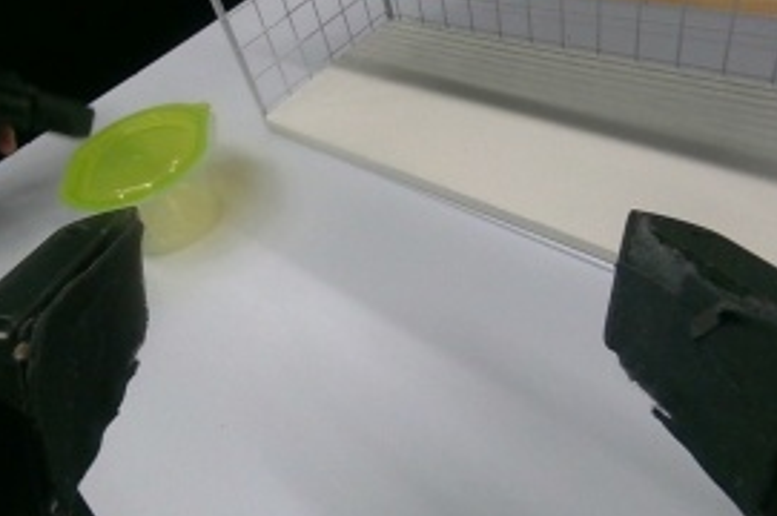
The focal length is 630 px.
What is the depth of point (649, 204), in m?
0.313
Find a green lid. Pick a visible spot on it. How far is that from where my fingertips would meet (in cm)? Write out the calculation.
Where the fingertips would meet: pixel (363, 253), depth ≈ 11.2 cm
Green lid: pixel (139, 153), depth ≈ 41.1 cm
Forward = object depth - fingertip depth = 41.1 - 11.2 = 29.9 cm
Right of the fingertips ≈ -12.4 cm
Down from the fingertips ≈ -4.9 cm
Distance = √(forward² + right² + down²) = √(29.9² + (-12.4)² + (-4.9)²) = 32.7 cm
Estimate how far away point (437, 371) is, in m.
0.298
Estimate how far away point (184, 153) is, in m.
0.390
